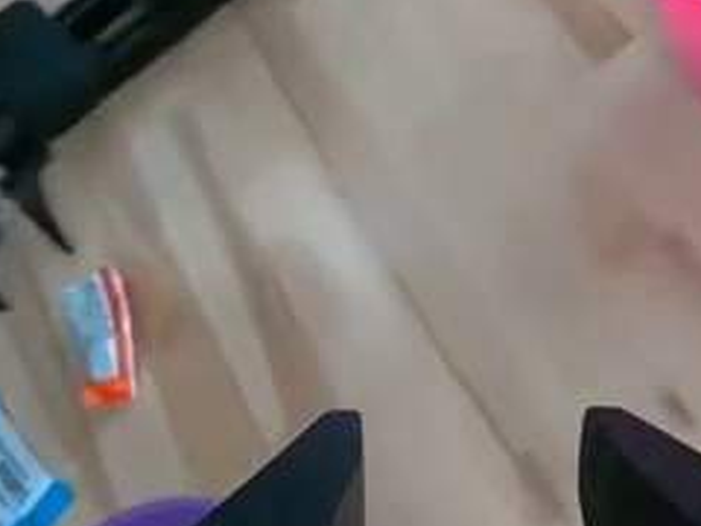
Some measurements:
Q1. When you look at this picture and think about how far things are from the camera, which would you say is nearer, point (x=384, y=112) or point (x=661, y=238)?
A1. point (x=661, y=238)

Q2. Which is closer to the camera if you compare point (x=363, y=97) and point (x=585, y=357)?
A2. point (x=585, y=357)

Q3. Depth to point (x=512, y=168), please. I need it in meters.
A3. 0.470

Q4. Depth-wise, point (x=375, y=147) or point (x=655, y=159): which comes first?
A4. point (x=655, y=159)

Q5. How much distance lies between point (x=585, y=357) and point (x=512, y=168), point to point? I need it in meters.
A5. 0.106

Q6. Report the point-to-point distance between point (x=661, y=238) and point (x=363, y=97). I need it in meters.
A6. 0.187

